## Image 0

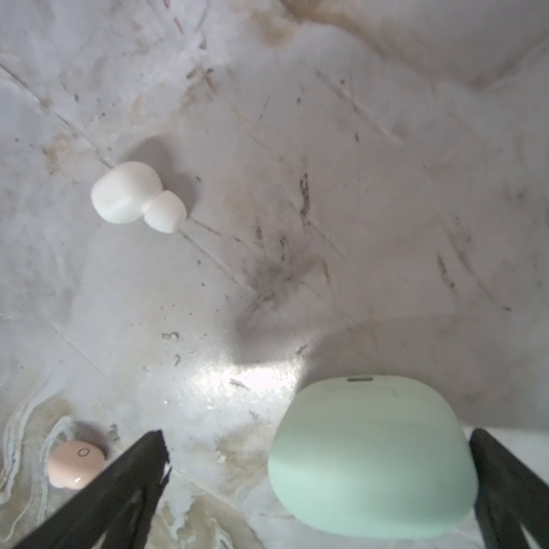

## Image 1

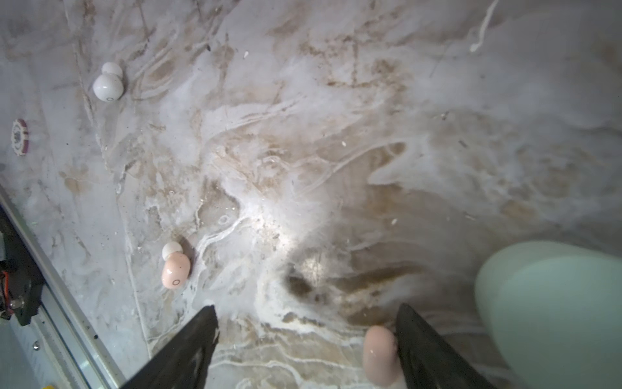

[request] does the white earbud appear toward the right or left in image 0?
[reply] Left
